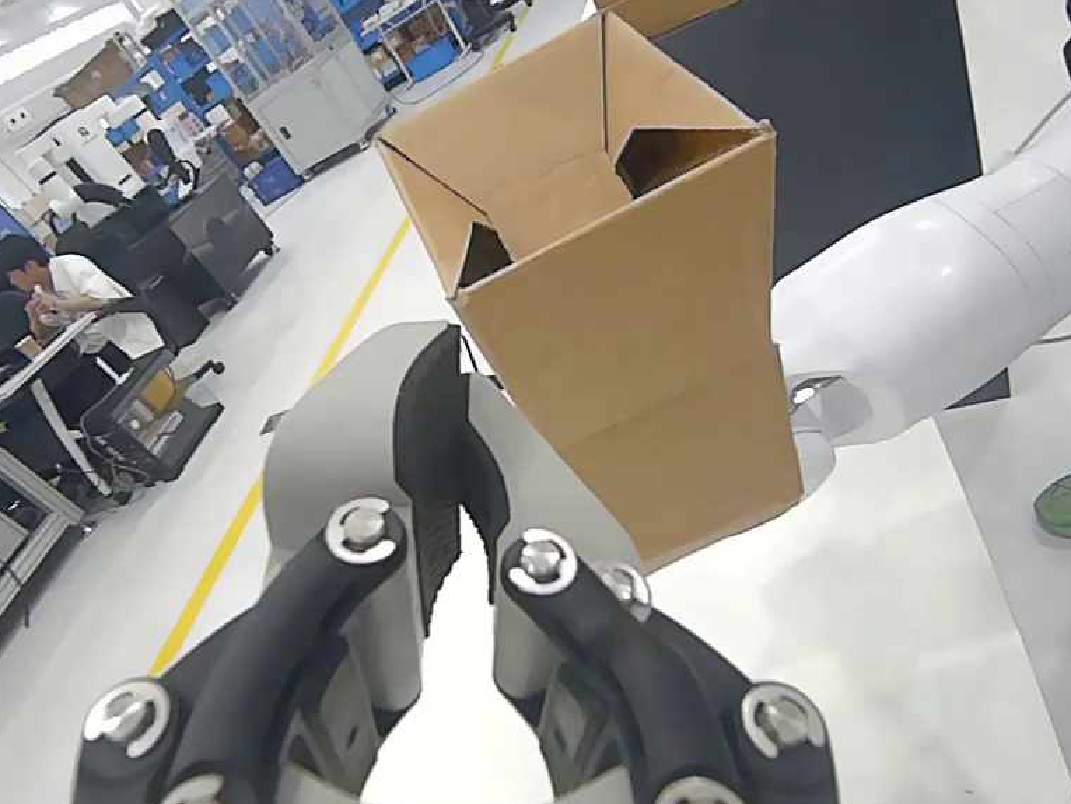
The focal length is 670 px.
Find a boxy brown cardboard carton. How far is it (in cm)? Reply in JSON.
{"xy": [660, 251], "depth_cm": 15.5}
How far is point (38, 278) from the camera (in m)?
3.03
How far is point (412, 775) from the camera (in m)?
0.58
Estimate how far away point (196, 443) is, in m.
3.13
